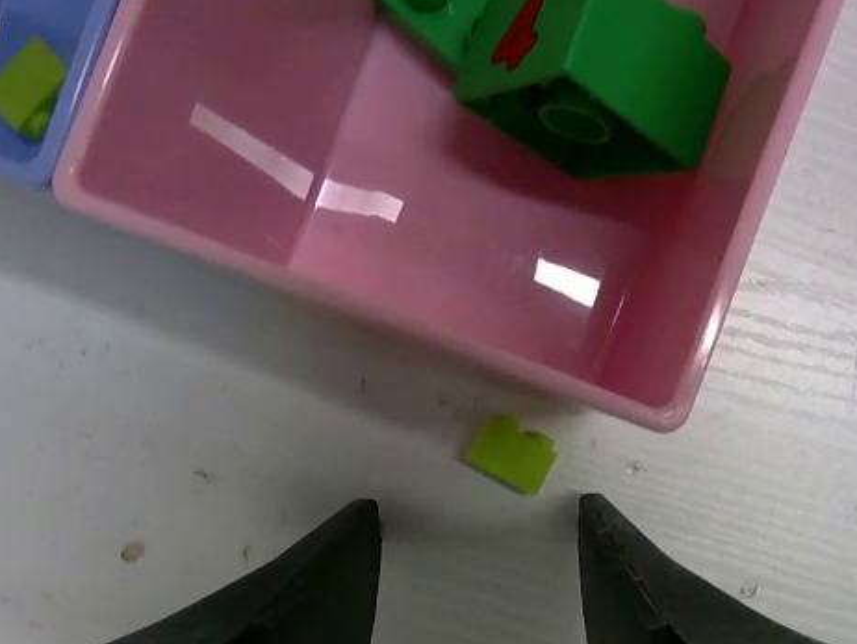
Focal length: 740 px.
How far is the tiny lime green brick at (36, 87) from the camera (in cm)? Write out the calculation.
Real size ~ 1.6 cm
Opposite edges: (6, 120), (61, 60)
Apparent size = sqrt((61 - 6)**2 + (120 - 60)**2) = 81 px
Depth = focal length * real size / apparent size = 740 * 1.6 / 81 = 14.6 cm
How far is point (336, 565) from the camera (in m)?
0.111
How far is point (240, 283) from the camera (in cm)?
15.2
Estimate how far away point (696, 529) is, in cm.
15.2
